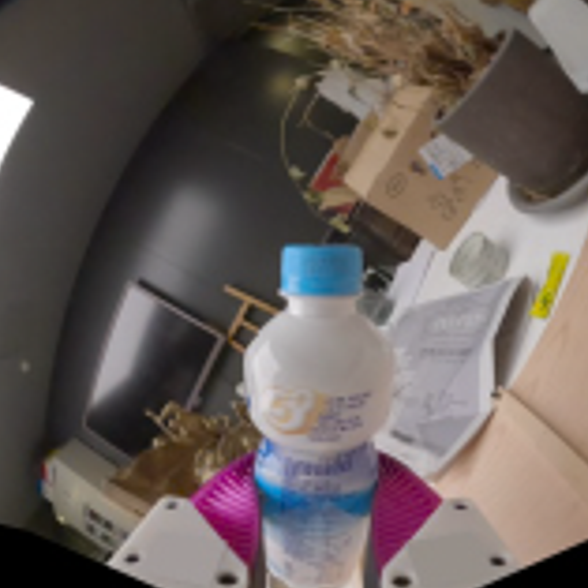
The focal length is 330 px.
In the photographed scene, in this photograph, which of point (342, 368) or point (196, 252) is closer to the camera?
point (342, 368)

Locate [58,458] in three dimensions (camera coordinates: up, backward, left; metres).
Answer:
(-1.445, -2.146, 2.289)

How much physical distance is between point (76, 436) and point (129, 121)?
2.974m

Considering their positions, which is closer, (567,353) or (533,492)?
(533,492)

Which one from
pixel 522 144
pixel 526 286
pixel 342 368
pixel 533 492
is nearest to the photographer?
pixel 342 368

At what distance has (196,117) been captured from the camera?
7.759 ft

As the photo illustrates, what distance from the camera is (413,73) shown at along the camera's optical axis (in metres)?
0.332

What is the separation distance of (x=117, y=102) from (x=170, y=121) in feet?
2.088

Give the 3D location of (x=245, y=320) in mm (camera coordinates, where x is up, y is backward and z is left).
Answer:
(-190, -2422, 365)

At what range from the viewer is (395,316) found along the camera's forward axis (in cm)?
75.8

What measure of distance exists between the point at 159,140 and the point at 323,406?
291.0 cm

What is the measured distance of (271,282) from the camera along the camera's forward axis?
2412 mm

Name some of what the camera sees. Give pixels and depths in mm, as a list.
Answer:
- bottle (316, 417): 93 mm
- dark cup (541, 136): 259 mm

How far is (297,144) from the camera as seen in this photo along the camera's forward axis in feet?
7.723

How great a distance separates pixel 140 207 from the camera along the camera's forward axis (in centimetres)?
241.7

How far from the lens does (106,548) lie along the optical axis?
215.8 centimetres

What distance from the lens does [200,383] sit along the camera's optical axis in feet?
7.819

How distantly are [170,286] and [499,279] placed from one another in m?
2.390
